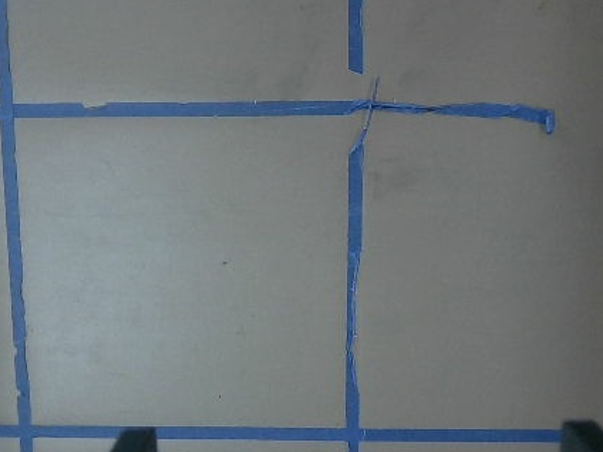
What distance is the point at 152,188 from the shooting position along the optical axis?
0.47m

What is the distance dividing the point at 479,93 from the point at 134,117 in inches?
9.46

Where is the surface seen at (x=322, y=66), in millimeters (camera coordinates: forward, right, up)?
(450, 14, 110)

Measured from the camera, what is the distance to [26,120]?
46.4 cm

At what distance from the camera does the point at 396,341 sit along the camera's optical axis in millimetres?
484

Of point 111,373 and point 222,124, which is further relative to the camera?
point 111,373

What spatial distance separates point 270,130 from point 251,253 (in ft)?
0.29

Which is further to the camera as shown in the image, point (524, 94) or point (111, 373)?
point (111, 373)

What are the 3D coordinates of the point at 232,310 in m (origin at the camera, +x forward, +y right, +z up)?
(0.484, -0.050, -0.062)

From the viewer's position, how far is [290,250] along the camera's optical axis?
47.5cm

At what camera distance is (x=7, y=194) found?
47.3cm

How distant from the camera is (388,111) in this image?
0.45 m

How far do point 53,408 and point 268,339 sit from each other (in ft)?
0.56

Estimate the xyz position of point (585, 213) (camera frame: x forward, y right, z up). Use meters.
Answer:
(0.462, 0.199, 0.009)

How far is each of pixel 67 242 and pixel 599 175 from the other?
0.38 m

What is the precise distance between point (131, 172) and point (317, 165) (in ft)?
0.43

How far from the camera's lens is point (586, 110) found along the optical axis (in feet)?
1.47

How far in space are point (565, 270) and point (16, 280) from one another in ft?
1.30

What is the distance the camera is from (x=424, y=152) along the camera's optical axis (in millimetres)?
459

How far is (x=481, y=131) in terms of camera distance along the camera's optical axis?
0.45 m

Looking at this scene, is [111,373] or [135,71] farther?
[111,373]
